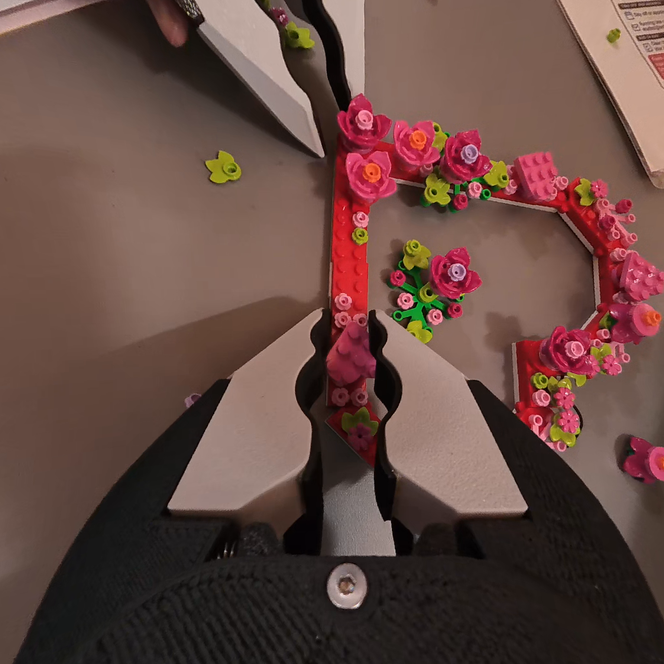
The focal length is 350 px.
From the lens, pixel (286, 262) is about 16.1 cm away.
Checking pixel (397, 417) against pixel (363, 130), the one with less depth is pixel (397, 417).
Pixel (419, 440) lies at roughly 7.6 cm from the camera.
